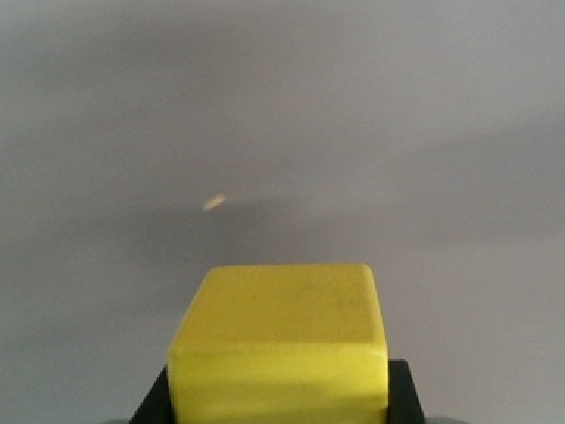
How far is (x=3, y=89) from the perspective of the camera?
0.250 meters

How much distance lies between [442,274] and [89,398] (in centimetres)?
20.2

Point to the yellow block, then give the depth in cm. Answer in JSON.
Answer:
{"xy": [275, 389], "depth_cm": 12.8}

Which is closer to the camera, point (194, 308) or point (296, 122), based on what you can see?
point (194, 308)

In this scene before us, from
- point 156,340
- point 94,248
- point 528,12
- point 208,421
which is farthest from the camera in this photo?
point 156,340

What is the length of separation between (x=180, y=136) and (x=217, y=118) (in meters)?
0.019

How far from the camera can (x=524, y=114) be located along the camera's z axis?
0.243m

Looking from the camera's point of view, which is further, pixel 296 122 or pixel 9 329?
pixel 9 329

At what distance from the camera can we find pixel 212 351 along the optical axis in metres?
0.128

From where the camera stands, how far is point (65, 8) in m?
0.234

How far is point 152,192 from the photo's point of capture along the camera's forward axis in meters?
0.268

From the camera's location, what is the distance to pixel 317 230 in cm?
27.3

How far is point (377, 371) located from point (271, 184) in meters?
0.150

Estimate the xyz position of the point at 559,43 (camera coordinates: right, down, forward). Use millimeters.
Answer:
(118, -72, 230)

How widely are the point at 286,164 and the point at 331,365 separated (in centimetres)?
14.6

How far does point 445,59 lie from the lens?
0.772ft

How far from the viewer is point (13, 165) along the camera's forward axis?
0.872 ft

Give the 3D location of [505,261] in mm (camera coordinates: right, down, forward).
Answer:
(110, 24, 276)
